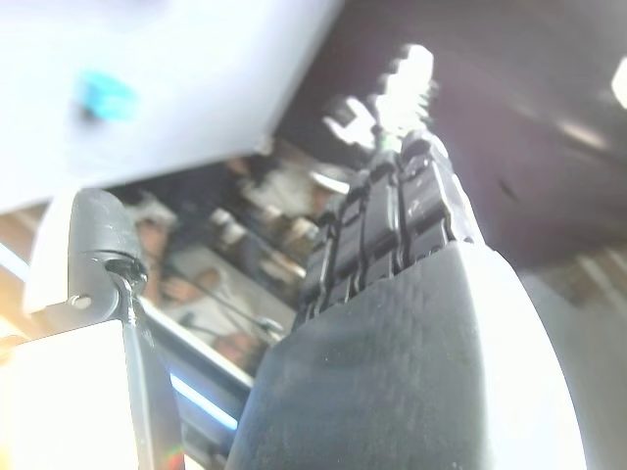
From the viewpoint of this photo, the point at (x=335, y=29) is 24.6 in away.
From the lens, the point at (x=23, y=68) is about 8.7 in away.
The camera is separated from the point at (x=182, y=39) by 13.1 in.
When the point at (x=369, y=41) and the point at (x=1, y=178) are compared by camera distance, the farther is the point at (x=369, y=41).
Between the point at (x=386, y=18) and the point at (x=99, y=128), the object deeper in the scene is the point at (x=386, y=18).
Taking depth into account, the point at (x=99, y=128) and the point at (x=1, y=178) are 3.7 in apart.
A string stretched from the point at (x=182, y=39) to the point at (x=369, y=41) would measure 16.3 in.
